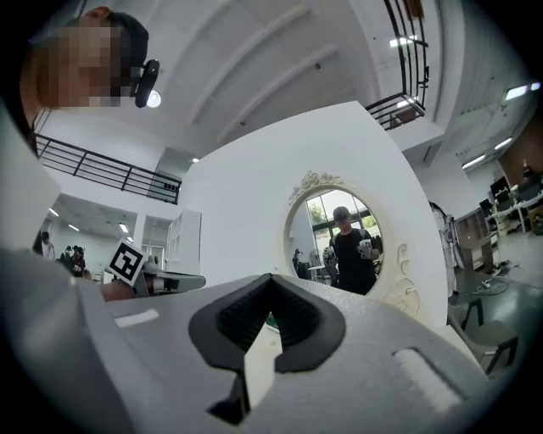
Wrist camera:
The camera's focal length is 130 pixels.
From the lens, pixel (251, 196) is about 36.3in away.
From the lens, pixel (270, 242) is about 28.5in away.
From the lens, pixel (152, 230) is about 123.8in away.
From the lens, pixel (302, 258) is about 23.7in away.
From the lens, pixel (226, 231) is about 42.0in away.
